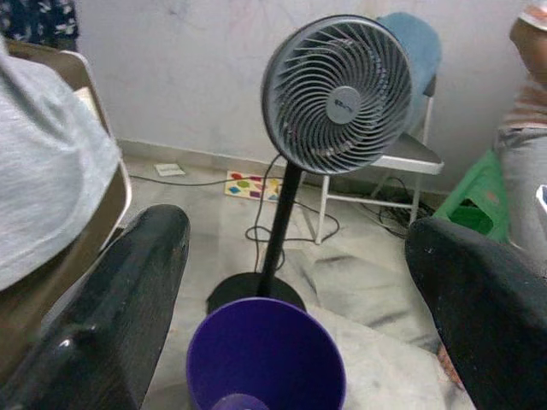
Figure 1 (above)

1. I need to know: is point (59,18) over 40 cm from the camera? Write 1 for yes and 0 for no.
1
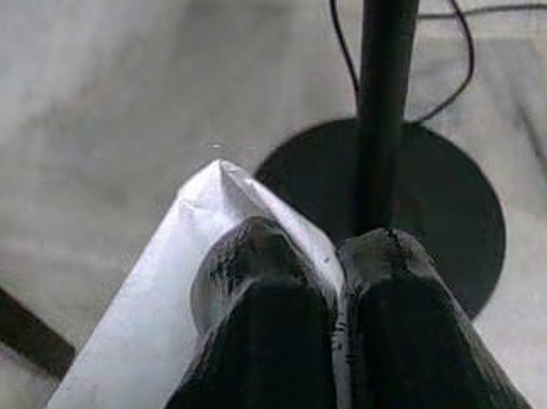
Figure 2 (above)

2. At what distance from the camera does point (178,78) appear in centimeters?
roughly 86.5 cm
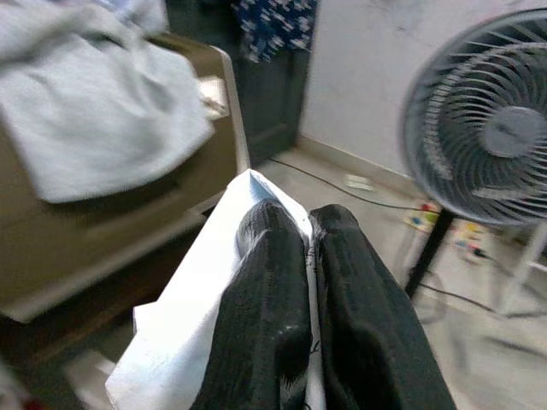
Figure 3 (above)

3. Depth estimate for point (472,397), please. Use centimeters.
roughly 81.9 cm
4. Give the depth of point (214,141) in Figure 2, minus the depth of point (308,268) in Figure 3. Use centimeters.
74.7 cm
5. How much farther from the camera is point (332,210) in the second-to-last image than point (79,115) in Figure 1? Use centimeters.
42.2 cm
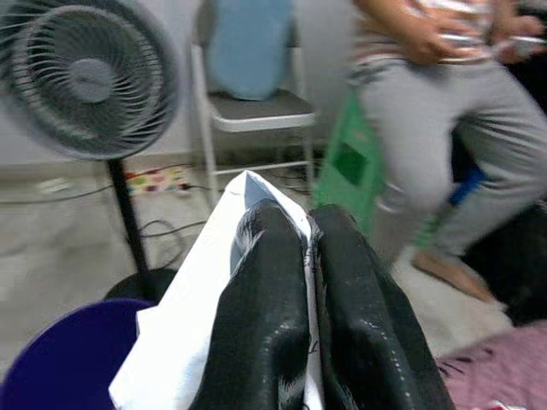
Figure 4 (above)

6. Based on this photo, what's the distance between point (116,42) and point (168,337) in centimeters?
roughly 54.1 cm
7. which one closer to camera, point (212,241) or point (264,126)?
point (212,241)
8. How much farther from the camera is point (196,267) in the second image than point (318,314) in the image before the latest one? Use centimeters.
2.7 cm
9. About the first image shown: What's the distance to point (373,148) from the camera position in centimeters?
roughly 62.0 cm
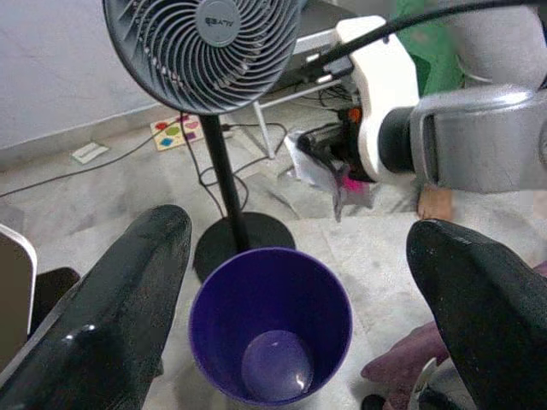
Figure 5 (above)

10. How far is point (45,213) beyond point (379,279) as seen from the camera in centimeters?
roughly 16.8 cm
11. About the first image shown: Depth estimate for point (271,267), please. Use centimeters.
roughly 88.2 cm
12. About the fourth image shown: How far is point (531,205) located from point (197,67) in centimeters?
roughly 112.3 cm
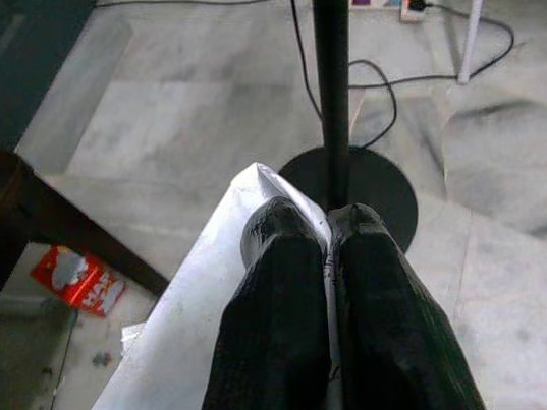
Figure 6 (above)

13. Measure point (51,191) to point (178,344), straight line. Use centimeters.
roughly 42.2 cm
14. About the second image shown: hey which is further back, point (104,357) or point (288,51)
point (288,51)
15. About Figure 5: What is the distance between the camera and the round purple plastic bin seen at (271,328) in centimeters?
roughly 82.6 cm
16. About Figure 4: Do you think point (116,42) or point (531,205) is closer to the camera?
point (116,42)
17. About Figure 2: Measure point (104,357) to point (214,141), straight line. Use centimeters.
roughly 73.5 cm
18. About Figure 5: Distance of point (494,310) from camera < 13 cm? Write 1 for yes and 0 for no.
1
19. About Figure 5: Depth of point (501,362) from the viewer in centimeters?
roughly 6.4 cm
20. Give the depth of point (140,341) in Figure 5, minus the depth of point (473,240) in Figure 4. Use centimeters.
-88.2 cm
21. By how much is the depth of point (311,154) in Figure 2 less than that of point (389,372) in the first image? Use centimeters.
15.7 cm
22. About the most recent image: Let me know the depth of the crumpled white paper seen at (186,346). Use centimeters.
roughly 8.8 cm
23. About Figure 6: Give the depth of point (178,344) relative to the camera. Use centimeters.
roughly 9.0 cm
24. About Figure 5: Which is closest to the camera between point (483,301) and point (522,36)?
point (483,301)
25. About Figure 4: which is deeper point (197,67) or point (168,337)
point (197,67)
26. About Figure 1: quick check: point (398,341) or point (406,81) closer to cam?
point (406,81)
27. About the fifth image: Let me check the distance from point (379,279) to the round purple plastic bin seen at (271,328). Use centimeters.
roughly 31.5 cm
